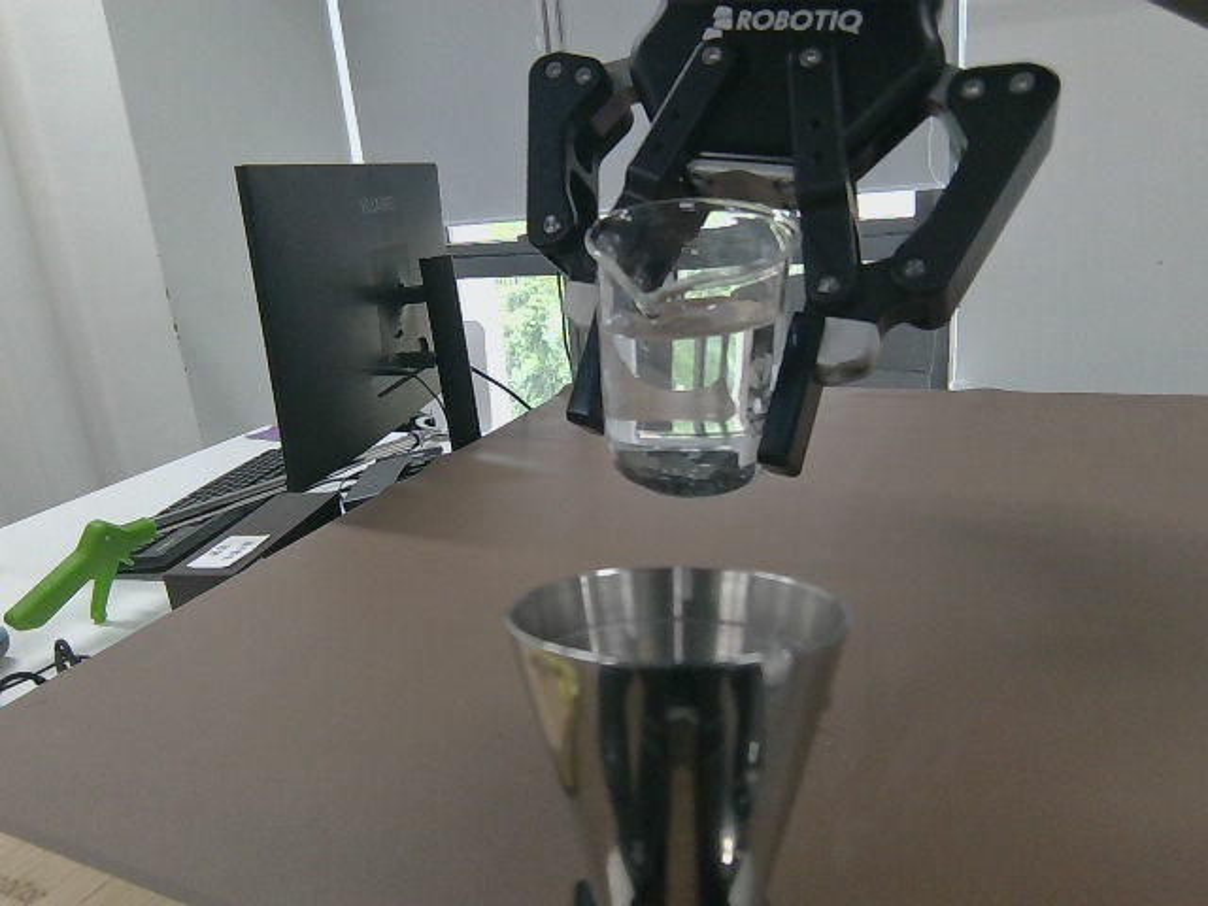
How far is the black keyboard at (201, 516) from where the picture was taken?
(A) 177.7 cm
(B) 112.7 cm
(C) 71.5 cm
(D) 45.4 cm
B

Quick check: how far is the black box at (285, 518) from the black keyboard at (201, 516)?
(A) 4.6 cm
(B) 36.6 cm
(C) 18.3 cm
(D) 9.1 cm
C

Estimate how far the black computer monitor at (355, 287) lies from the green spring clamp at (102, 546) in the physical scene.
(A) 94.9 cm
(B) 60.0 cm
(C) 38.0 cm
C

